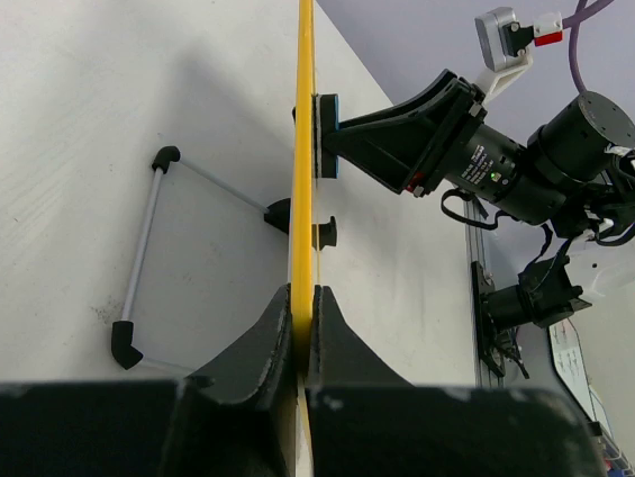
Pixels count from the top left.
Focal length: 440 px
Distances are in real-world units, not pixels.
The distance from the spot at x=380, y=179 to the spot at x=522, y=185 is 119 millimeters.
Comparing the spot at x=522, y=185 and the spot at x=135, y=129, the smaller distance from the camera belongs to the spot at x=135, y=129.
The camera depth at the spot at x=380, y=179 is 386 millimeters.
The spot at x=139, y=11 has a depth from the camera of 360 millimeters.
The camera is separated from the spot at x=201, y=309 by 287 millimeters.
